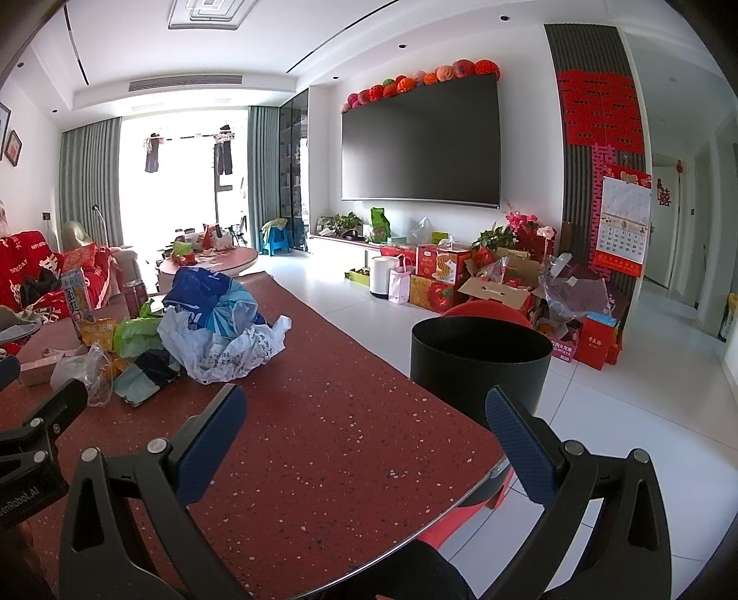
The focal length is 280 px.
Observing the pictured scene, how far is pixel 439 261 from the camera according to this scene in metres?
1.748

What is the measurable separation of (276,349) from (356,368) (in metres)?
0.099

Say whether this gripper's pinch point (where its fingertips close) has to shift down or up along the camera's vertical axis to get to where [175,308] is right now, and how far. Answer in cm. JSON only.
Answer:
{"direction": "up", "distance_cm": 3.2}

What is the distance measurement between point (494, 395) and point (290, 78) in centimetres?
405.0

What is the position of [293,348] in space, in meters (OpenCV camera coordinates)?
(-0.099, 0.060, 0.381)

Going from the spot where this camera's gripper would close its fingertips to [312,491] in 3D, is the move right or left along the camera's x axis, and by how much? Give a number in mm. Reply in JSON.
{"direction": "left", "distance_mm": 41}

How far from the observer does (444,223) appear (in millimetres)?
2202

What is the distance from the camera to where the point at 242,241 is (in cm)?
392.3

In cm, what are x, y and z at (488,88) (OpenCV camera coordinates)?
(86.2, -151.0, 141.9)

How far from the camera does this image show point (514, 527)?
48.9cm

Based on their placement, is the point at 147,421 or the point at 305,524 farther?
the point at 147,421

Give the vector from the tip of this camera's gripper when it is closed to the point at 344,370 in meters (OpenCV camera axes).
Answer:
(-0.025, 0.041, 0.202)

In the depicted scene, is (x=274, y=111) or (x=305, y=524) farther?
(x=274, y=111)

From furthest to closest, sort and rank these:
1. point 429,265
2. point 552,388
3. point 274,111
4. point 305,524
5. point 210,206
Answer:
point 210,206 > point 274,111 > point 429,265 > point 552,388 > point 305,524

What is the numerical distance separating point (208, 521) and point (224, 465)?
58 millimetres

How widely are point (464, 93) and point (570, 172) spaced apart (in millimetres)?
956

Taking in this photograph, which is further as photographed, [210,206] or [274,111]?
[210,206]

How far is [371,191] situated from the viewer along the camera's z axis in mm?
2628

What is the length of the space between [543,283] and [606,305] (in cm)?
43.6

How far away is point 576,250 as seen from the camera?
1412mm

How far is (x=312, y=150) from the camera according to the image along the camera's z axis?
2.996m

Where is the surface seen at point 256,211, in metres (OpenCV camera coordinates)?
(-1.522, -1.317, 3.658)

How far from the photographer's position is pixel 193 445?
0.209 ft

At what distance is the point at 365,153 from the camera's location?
8.336 feet

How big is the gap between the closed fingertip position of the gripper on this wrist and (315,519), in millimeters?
123

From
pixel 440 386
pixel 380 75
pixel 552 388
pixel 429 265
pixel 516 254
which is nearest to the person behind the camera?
pixel 440 386

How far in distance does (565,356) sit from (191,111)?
4664mm
